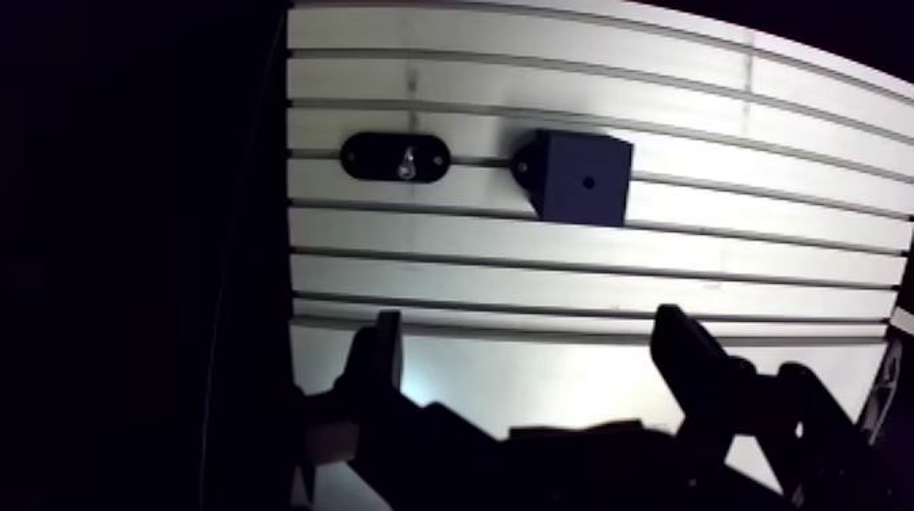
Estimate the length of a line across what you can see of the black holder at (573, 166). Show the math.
Actual size ≈ 7.5 cm
Edge pixels: (566, 221), (574, 133)
Size in the image = sqrt((574 - 566)^2 + (221 - 133)^2) = 88 px
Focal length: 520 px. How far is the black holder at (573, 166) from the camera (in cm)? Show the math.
Distance from the camera = focal length * actual size / size in the image = 520 * 7.5 / 88 = 44.3 cm
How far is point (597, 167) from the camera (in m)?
0.42
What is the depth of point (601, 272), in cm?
52.5
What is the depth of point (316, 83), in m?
0.47
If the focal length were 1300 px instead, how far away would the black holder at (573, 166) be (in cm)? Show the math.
Distance from the camera = focal length * actual size / size in the image = 1300 * 7.5 / 88 = 110.8 cm
